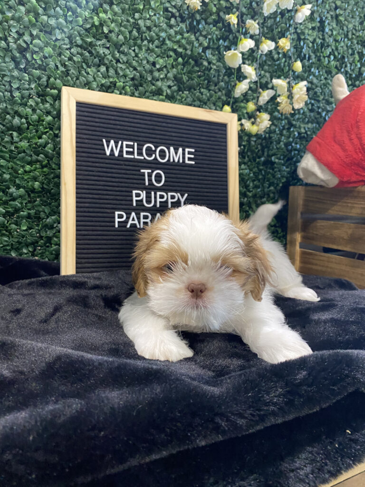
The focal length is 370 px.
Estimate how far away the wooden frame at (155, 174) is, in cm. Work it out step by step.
Opposite edges: (90, 90), (90, 273)
True span: about 25.6 cm
Span in the image = 273 - 90 = 183 px
Depth = focal length * true span / span in the image = 370 * 25.6 / 183 = 51.8 cm
